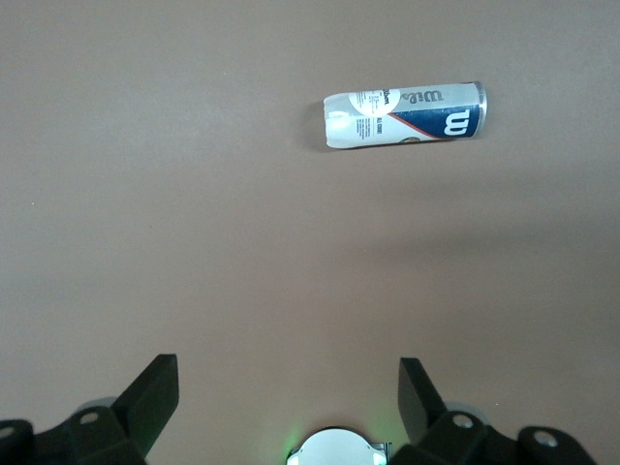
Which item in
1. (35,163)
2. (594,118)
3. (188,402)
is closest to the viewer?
(594,118)

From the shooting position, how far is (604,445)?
0.70 m

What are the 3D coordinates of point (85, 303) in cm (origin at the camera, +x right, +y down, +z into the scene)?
(-40.1, 11.8, 65.7)

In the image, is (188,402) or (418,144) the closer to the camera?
(418,144)

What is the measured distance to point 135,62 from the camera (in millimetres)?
560

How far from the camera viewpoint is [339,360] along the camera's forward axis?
0.67 meters

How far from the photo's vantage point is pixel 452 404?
0.68 meters

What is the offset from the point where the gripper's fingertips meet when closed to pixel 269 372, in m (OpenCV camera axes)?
(-0.068, 0.184, 0.516)

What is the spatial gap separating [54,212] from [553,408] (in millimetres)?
942

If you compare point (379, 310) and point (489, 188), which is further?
point (379, 310)

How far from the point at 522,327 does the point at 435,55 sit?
0.47 m

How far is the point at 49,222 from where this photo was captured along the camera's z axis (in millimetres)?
623

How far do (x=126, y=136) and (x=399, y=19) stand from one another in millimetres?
449

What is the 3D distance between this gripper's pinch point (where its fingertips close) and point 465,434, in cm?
8.3

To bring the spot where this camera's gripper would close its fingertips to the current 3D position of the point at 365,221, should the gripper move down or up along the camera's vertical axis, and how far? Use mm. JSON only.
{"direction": "up", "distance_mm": 87}

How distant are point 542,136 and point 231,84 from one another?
481 millimetres

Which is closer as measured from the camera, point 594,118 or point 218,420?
point 594,118

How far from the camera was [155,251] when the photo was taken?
63.1 centimetres

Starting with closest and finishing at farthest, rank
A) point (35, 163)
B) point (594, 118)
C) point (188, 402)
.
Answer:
point (594, 118) → point (35, 163) → point (188, 402)

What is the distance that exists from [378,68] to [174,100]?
1.022 feet

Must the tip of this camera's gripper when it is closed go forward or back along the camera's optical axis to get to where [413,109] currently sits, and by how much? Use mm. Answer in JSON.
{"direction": "forward", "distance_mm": 334}

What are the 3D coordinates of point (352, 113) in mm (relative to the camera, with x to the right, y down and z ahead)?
(52, -165, 503)

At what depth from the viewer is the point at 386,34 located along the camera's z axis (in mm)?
543

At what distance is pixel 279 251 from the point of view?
0.62 metres

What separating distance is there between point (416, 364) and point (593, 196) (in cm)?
61.5

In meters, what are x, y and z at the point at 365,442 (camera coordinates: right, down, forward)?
(0.099, 0.388, 0.704)

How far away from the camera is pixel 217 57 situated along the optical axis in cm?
55.6
